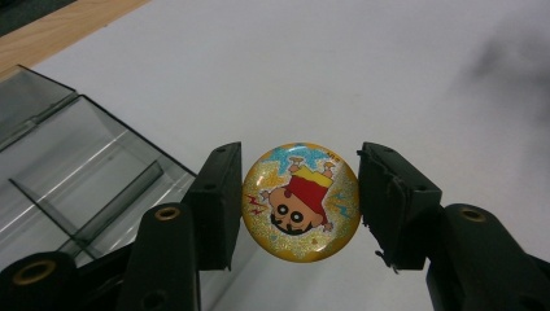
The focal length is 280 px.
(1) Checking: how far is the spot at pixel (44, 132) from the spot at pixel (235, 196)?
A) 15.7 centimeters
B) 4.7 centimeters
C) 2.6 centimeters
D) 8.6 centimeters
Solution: A
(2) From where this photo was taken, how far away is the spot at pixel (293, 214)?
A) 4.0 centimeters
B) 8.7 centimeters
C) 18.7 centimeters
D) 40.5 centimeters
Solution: B
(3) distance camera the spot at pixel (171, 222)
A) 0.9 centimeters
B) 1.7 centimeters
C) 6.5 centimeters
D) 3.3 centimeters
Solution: C
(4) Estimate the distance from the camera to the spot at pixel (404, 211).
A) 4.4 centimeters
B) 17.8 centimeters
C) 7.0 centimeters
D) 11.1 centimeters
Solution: C
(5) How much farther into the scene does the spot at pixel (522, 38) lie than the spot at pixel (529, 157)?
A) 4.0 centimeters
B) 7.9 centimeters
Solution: B
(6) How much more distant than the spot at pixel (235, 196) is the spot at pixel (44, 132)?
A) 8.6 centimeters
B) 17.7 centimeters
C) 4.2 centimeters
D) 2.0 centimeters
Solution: A
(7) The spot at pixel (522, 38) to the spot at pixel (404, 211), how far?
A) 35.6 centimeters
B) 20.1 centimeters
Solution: A
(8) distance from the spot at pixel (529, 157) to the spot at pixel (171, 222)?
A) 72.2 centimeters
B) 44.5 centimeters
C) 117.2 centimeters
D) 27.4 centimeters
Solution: D
